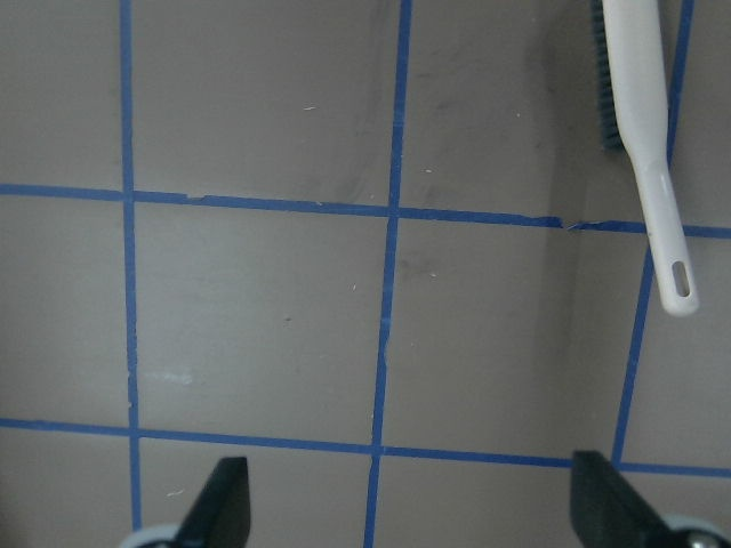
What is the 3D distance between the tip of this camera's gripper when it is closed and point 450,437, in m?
0.383

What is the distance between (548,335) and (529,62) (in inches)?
9.66

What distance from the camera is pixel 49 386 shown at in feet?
1.723

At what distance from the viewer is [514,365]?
0.506 m

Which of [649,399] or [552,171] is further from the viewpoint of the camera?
[649,399]

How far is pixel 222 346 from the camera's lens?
512mm

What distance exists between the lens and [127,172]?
48.2 cm

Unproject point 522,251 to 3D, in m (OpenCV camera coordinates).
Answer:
(0.142, -0.022, 0.485)

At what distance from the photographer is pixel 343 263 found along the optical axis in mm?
492

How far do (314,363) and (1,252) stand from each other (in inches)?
12.39

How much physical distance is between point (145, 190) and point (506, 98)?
333mm

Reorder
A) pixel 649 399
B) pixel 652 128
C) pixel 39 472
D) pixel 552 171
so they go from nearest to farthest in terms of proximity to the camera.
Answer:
pixel 652 128
pixel 552 171
pixel 649 399
pixel 39 472

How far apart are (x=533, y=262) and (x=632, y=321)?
4.32 inches

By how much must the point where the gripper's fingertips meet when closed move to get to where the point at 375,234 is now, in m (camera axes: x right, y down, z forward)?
(-0.005, -0.095, 0.326)

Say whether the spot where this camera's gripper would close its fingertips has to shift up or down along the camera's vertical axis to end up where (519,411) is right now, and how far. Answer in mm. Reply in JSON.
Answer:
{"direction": "down", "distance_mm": 74}

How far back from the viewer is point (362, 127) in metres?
0.468

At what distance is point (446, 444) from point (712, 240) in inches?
12.23

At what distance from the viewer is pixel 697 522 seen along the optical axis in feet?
1.749

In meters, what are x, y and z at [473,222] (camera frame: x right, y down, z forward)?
(0.097, -0.049, 0.481)

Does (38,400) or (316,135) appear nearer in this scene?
(316,135)

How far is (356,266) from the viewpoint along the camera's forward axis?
49.2 cm

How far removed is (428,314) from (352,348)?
80 millimetres

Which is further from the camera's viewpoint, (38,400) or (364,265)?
(38,400)

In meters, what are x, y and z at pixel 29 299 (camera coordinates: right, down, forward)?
(-0.325, 0.023, 0.508)

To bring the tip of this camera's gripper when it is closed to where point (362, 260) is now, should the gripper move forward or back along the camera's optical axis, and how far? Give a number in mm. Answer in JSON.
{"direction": "forward", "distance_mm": 331}

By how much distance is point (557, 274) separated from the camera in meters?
0.488

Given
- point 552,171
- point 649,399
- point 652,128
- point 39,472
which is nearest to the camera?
point 652,128
